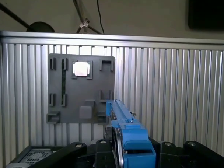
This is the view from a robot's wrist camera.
### Need depth of the disk near <122, 119> from the camera. (in mm) A rough figure will do.
around 165 mm

### Quick one: depth of the point at <223, 102>, in mm? A rough figure will do.
around 503 mm

### How far does the point at <50, 5> lie from the point of view of this shot, in mm? A rough figure will do.
around 1256 mm

### Which one is closer up, the point at <128, 22> or the point at <162, 51>?
the point at <162, 51>

